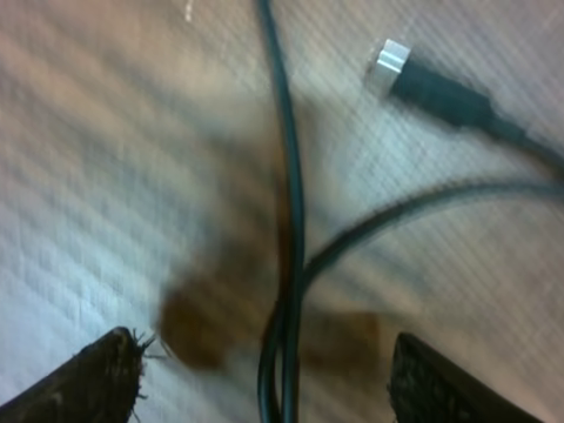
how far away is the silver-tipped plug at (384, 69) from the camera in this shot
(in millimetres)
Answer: Around 100 mm.
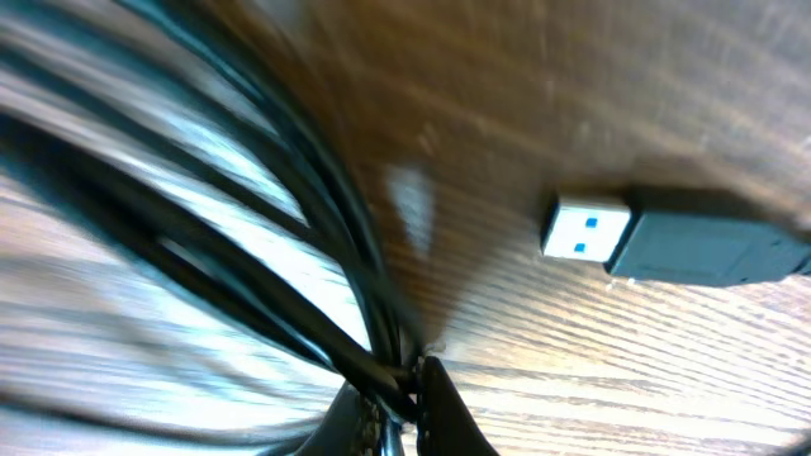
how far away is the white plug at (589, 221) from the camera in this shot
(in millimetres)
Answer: Around 71 mm.
